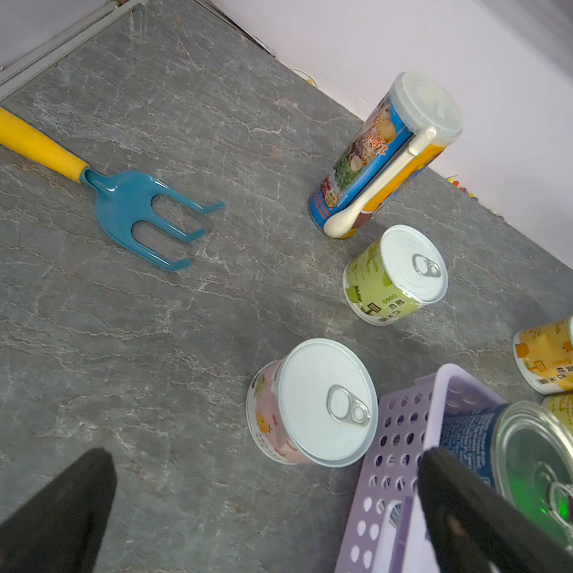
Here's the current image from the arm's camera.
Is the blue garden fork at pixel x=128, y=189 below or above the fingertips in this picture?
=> Above
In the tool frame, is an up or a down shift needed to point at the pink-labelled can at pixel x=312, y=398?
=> Down
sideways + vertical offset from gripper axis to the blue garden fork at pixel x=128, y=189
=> 115 millimetres to the left; 29 millimetres up
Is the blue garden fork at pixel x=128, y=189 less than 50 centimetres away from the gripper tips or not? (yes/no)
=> Yes
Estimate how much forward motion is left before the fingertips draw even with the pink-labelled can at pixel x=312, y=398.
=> Roughly 93 millimetres
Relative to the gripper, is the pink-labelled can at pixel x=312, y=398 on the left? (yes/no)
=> No
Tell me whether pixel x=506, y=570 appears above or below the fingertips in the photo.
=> Below
